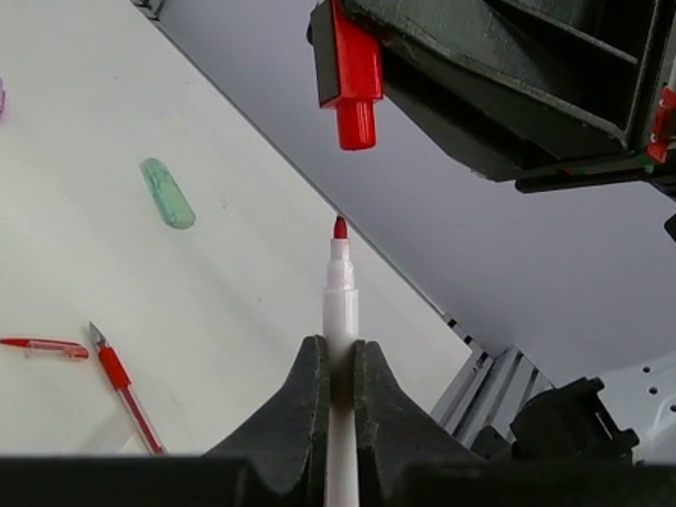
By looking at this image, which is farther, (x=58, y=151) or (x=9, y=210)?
(x=58, y=151)

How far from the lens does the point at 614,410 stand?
433 mm

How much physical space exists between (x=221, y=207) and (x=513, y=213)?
37.4cm

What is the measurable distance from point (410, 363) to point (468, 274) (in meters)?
0.225

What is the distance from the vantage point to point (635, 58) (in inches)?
6.18

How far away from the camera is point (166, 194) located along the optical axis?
0.553 metres

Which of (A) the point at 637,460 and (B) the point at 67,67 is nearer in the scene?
(A) the point at 637,460

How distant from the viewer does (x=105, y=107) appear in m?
0.607

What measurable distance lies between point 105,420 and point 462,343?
46.1 cm

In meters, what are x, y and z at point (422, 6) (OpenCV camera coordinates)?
(0.020, -0.057, 0.139)

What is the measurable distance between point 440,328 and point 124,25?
544mm

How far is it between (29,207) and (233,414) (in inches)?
8.59

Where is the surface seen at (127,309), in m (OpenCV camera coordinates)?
(-0.155, 0.042, 0.439)

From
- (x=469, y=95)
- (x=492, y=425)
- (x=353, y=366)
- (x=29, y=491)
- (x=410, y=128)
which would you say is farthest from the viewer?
(x=410, y=128)

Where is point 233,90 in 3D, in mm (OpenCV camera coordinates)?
(-154, -240, 896)

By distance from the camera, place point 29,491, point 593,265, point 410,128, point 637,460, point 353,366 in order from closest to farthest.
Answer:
point 29,491, point 353,366, point 637,460, point 593,265, point 410,128

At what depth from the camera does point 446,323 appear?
73.8 cm

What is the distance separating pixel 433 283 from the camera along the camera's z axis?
2.712 feet

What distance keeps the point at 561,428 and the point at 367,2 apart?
0.399 metres

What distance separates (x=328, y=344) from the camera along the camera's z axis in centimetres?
14.1

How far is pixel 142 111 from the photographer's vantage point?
64.4 cm

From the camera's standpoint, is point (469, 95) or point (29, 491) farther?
point (469, 95)

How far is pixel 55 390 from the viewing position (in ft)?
1.182
